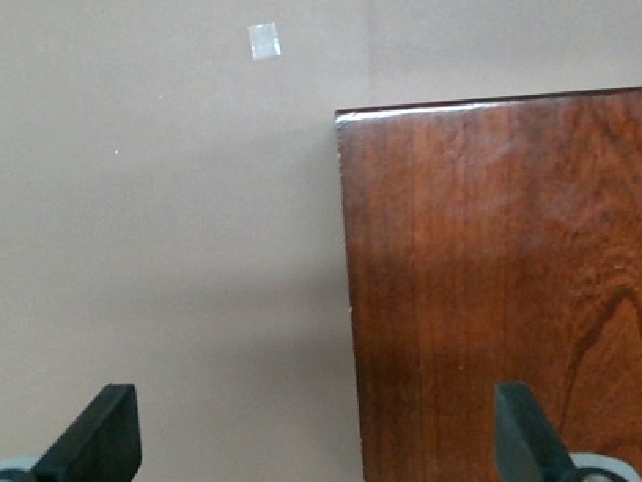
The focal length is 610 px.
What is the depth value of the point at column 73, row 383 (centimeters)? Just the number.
58.3

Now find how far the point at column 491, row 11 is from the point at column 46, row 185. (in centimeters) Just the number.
42.9

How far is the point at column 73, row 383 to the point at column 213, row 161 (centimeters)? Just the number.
24.9

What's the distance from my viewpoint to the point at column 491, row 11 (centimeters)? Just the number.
52.0

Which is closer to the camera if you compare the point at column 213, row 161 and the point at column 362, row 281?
point at column 362, row 281

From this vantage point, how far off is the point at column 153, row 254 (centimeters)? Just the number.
56.1

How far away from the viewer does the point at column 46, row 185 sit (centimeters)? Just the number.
55.3

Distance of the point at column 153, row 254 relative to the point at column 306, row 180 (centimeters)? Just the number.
15.6

